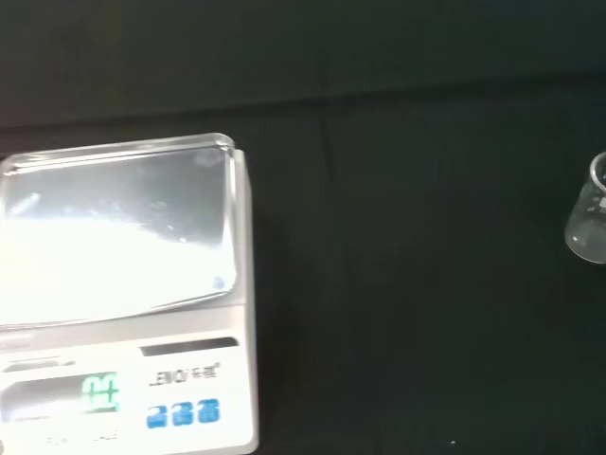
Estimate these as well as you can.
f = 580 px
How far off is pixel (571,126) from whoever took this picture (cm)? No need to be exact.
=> 57 cm
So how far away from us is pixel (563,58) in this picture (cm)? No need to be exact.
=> 64 cm
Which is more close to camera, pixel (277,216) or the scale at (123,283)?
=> the scale at (123,283)
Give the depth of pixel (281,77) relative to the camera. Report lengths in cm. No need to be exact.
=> 64 cm
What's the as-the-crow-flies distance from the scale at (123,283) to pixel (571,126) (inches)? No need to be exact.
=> 17 in
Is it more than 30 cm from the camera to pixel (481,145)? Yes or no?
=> yes
